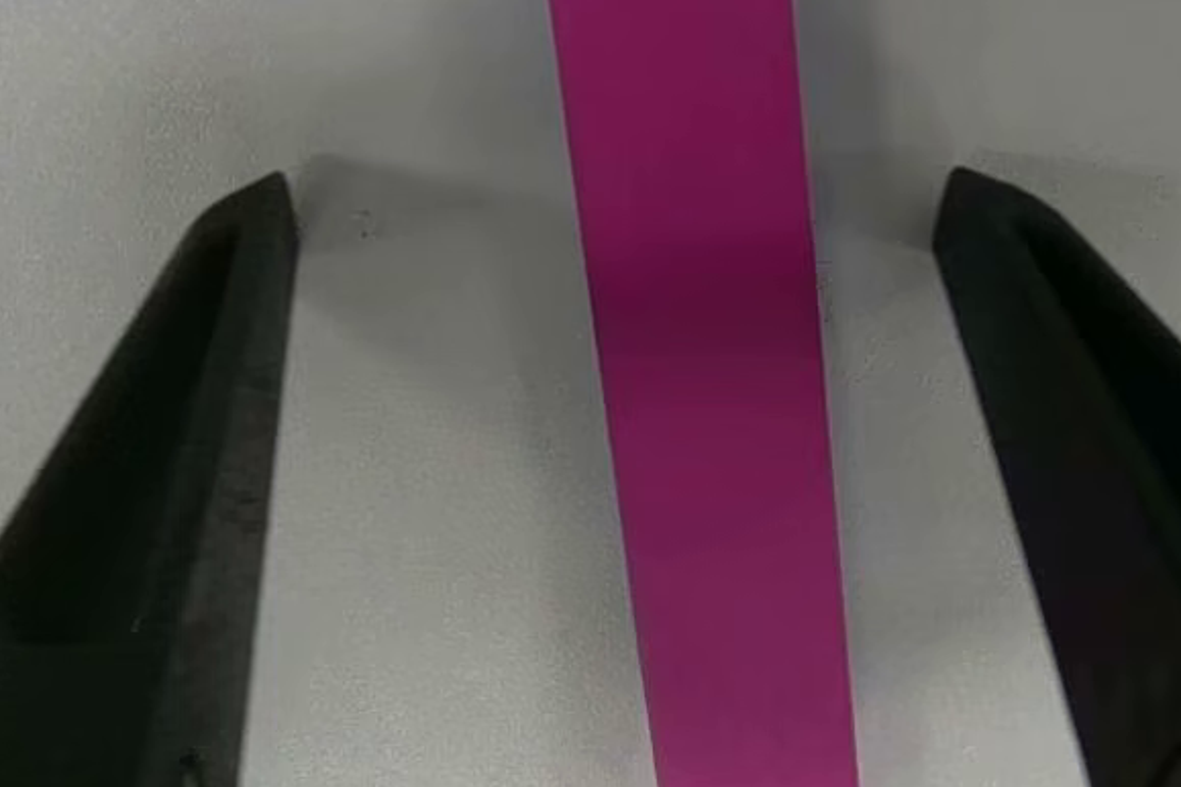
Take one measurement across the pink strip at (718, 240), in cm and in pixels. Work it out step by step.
Actual span ≈ 1.9 cm
Opposite edges: (586, 252), (809, 232)
Apparent span = sqrt((809 - 586)^2 + (252 - 232)^2) = 224 px
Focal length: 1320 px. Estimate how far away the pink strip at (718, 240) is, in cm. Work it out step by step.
Distance from the camera = focal length * actual span / apparent span = 1320 * 1.9 / 224 = 11.2 cm
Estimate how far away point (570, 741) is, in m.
0.142
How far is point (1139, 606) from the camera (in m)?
0.088
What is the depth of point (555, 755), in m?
0.143
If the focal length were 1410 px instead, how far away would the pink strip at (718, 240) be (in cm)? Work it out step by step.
Distance from the camera = focal length * actual span / apparent span = 1410 * 1.9 / 224 = 12.0 cm
